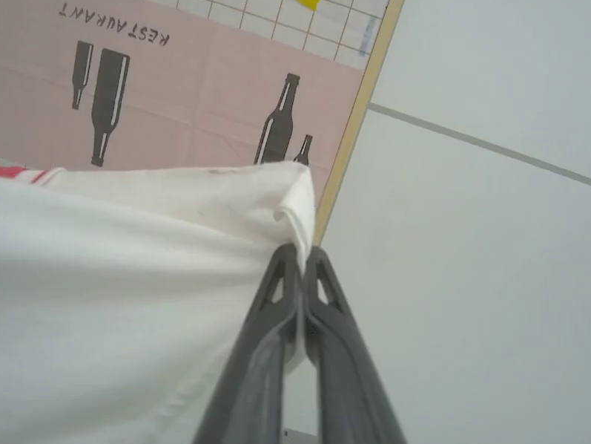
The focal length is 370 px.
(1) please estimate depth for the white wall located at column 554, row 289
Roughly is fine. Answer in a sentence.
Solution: Along the camera's viewing axis, the white wall located at column 554, row 289 is 839 mm out.
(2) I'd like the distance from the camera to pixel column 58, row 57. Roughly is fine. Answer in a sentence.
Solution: The distance from the camera to pixel column 58, row 57 is 511 mm.
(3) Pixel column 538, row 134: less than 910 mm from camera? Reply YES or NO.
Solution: YES.
